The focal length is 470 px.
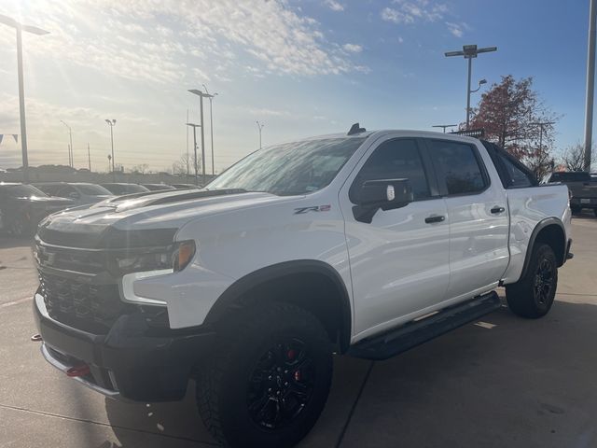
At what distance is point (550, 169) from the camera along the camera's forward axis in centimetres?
2758

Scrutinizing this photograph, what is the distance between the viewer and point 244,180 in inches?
151

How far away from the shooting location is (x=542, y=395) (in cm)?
345

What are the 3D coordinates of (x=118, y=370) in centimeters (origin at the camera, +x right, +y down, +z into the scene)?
(-85, 70, 225)

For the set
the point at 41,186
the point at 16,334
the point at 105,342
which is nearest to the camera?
the point at 105,342

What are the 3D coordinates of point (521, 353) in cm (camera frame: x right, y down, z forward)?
(202, 117, 427)

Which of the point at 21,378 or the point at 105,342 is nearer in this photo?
the point at 105,342

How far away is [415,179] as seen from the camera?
371 centimetres

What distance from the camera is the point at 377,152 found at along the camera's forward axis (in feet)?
11.4

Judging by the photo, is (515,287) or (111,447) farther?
(515,287)

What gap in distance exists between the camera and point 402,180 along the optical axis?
118 inches

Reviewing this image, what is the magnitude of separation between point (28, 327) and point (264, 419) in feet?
11.7

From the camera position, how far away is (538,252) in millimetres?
5070

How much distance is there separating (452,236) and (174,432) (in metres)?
2.50

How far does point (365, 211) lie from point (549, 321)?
3.35 metres

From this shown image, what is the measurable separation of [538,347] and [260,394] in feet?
9.99

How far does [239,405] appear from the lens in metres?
2.44

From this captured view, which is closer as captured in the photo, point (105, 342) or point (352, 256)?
point (105, 342)

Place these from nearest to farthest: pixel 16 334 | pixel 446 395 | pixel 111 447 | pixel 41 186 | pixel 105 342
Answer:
pixel 105 342 → pixel 111 447 → pixel 446 395 → pixel 16 334 → pixel 41 186

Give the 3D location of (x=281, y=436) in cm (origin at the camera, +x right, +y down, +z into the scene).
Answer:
(-10, 121, 268)

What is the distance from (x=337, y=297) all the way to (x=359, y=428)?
2.85ft

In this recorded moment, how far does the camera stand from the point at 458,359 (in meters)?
4.14

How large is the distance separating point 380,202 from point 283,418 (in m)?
1.45
